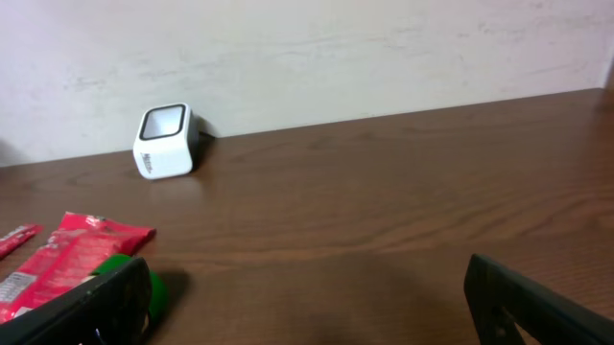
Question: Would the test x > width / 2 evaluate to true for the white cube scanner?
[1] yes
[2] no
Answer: 2

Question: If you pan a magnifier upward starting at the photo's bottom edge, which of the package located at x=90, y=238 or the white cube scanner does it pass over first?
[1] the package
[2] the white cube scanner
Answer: 1

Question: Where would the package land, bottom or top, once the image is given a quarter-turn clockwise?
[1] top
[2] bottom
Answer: 1

